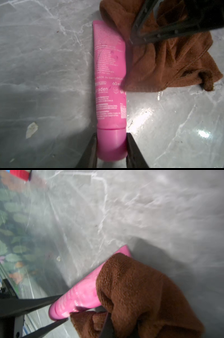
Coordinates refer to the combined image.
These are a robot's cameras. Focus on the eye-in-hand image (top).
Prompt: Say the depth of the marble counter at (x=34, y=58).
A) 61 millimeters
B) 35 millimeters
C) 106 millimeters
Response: C

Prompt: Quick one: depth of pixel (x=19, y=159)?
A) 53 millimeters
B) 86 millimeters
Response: B

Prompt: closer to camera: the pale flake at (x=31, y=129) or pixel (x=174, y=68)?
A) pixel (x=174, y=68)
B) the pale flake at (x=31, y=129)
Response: B

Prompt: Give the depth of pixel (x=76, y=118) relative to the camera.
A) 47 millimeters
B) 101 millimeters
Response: B

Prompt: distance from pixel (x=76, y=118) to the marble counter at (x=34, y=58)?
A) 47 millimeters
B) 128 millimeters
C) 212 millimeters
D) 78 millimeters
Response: D

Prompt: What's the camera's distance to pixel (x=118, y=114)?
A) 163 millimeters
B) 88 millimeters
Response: B

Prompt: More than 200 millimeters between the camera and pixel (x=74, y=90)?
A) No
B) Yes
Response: A

